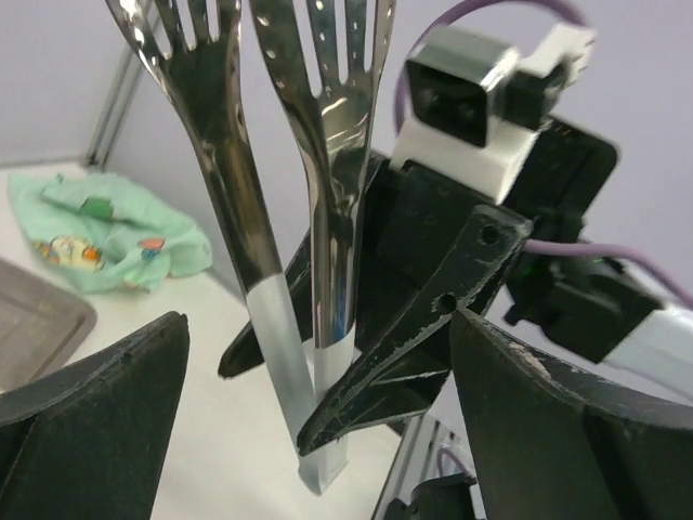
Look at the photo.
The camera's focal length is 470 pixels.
[request] Of pixel (329, 40) and the green printed cloth at (112, 233), which has the smaller depth?
[reply] Pixel (329, 40)
[request] At what distance from the camera does pixel (105, 157) appear? A rough figure will do. Say it as you would aloud.
[reply] Eighty-four centimetres
[request] The green printed cloth at (112, 233) from pixel (72, 100), distance? A rough figure will do. Say it as you would aloud.
[reply] Twenty-six centimetres
[request] Depth ordering question: pixel (536, 309) in front of pixel (265, 145) relative to the camera? Answer yes or no.
[reply] Yes
[request] Which of pixel (322, 33) and pixel (265, 150) is the camera farther from?
[reply] Pixel (265, 150)
[request] Pixel (265, 145) from pixel (322, 33), distance? A rough figure will do. Say it as you would aloud.
[reply] Sixty-seven centimetres
